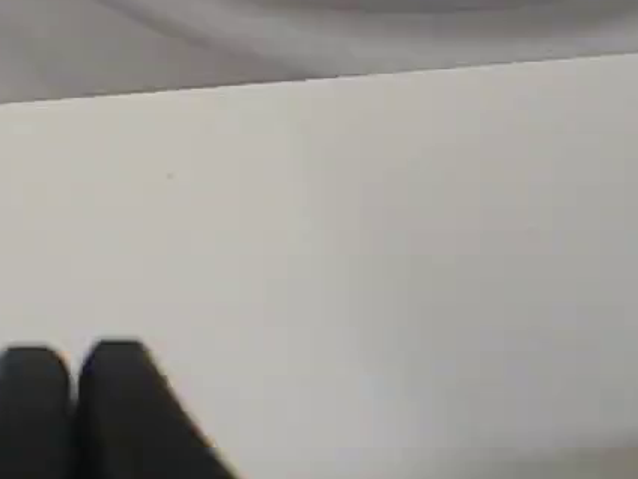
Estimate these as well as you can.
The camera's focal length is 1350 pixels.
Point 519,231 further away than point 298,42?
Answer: No.
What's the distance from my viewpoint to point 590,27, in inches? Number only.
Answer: 57
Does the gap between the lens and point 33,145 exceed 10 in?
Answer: Yes.
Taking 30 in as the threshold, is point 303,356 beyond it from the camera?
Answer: No.
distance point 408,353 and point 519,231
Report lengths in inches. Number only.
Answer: 4
